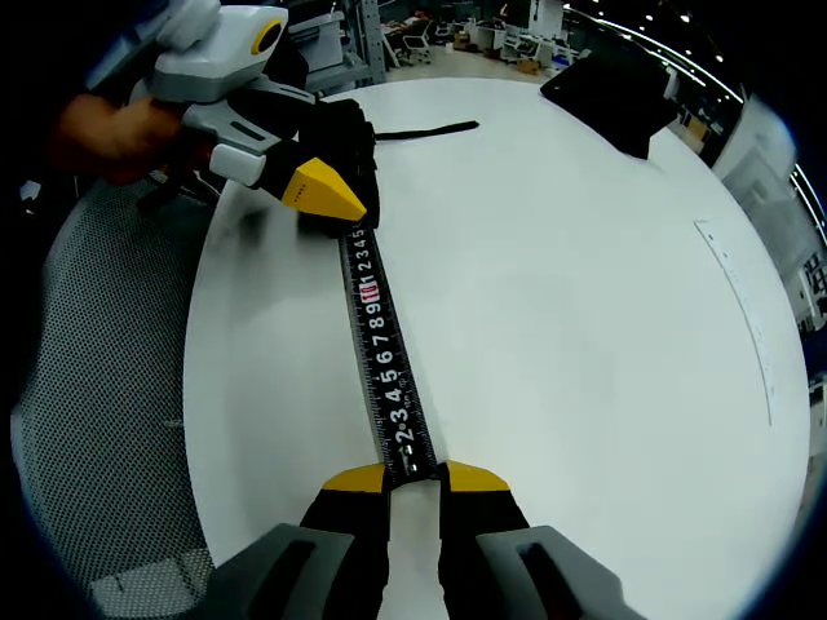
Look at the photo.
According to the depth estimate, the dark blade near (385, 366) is 0.13 metres from the camera.
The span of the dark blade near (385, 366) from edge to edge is 0.02 metres.
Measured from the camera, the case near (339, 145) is 0.15 metres away.
